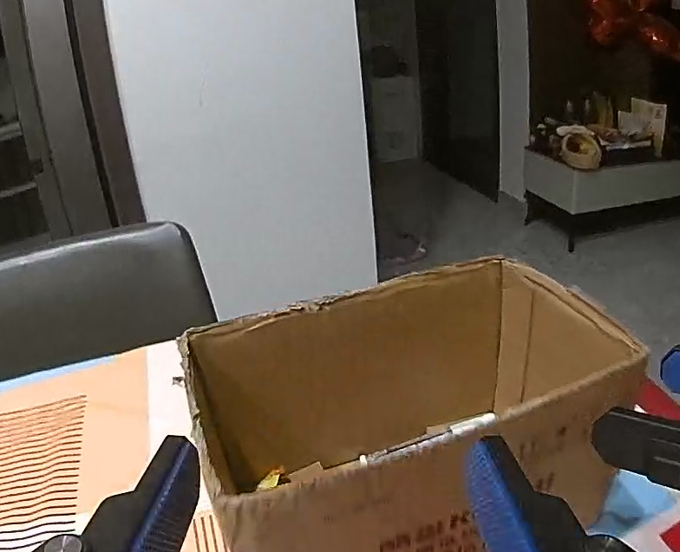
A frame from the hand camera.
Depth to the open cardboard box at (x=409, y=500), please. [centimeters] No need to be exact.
About 22 centimeters
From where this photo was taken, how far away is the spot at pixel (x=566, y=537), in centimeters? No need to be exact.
About 8 centimeters
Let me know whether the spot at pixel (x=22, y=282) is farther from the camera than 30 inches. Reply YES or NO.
NO
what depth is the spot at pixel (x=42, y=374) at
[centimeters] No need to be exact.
About 53 centimeters
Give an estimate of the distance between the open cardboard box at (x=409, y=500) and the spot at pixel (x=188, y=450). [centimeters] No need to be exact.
About 14 centimeters
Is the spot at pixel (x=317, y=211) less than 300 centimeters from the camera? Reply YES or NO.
YES
